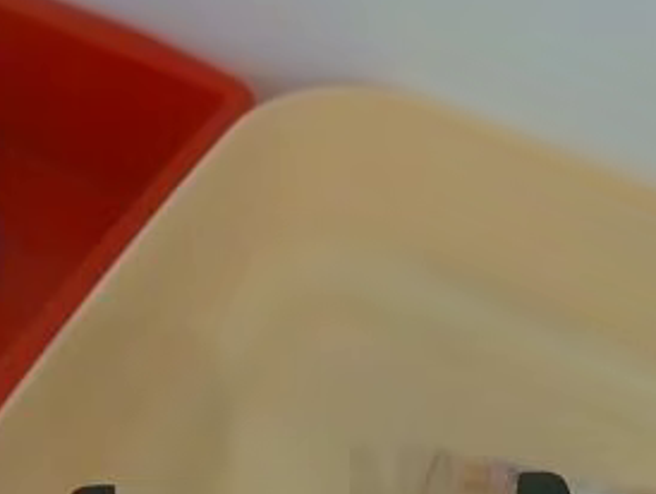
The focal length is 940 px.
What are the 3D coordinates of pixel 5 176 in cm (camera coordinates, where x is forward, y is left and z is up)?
(35.5, 12.3, 2.7)

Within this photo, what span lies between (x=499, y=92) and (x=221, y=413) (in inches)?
5.49

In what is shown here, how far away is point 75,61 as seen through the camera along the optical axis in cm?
32.9

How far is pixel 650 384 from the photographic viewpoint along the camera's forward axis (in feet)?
1.123

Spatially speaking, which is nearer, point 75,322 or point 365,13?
point 75,322

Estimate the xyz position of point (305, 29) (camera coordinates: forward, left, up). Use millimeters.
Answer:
(327, 8, 74)

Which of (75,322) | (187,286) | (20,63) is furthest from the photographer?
(20,63)

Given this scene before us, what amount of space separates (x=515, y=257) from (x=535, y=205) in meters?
0.024

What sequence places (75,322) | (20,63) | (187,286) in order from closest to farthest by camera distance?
(75,322)
(187,286)
(20,63)

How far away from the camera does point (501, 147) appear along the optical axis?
0.312 m

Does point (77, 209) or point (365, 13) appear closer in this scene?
point (365, 13)

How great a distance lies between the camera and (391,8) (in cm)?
31.1

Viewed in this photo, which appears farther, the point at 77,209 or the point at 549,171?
the point at 77,209

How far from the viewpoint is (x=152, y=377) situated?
294 millimetres

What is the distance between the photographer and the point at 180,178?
281 millimetres

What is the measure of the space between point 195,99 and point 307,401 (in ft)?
0.357

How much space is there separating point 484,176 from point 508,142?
0.052 ft

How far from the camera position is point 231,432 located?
303 mm

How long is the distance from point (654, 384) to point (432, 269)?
90 mm

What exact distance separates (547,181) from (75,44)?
0.166 meters

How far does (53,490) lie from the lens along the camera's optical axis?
0.810ft

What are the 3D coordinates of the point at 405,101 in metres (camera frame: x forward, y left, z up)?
(0.313, -0.025, 0.047)

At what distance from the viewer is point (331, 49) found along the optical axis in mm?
327
